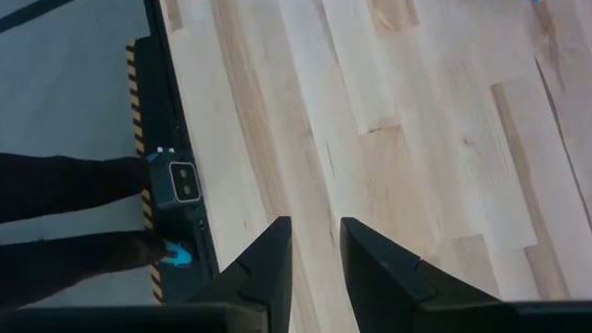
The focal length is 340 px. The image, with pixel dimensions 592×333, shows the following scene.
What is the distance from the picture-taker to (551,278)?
311 mm

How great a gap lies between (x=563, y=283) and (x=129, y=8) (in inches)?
62.96

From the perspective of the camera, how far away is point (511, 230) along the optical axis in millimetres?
320

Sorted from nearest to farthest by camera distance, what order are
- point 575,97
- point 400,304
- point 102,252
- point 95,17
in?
point 400,304 → point 575,97 → point 102,252 → point 95,17

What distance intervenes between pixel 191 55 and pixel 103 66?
122.8 cm

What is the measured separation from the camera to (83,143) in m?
1.405

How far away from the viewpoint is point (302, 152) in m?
0.370

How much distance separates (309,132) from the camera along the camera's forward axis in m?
0.369

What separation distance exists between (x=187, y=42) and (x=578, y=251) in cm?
46.0

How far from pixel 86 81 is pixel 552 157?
1.603 meters

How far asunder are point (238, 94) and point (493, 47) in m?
0.266

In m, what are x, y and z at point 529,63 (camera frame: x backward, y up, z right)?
(-0.325, 0.099, 0.223)

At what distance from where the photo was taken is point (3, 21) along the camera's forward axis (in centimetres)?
152.7

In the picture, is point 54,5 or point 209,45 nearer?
point 209,45

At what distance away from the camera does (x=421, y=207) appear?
340 millimetres

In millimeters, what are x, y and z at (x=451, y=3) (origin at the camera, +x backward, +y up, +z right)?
(-344, 164, 156)

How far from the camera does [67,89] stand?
4.698ft

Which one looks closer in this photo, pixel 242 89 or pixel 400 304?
pixel 400 304

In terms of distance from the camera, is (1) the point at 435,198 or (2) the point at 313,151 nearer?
(1) the point at 435,198

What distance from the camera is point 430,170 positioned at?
13.37 inches

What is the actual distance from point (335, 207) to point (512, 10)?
0.845 ft

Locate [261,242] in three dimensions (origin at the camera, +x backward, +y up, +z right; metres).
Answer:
(-0.083, -0.019, -0.008)

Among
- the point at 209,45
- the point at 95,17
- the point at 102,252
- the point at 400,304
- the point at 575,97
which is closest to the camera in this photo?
the point at 400,304
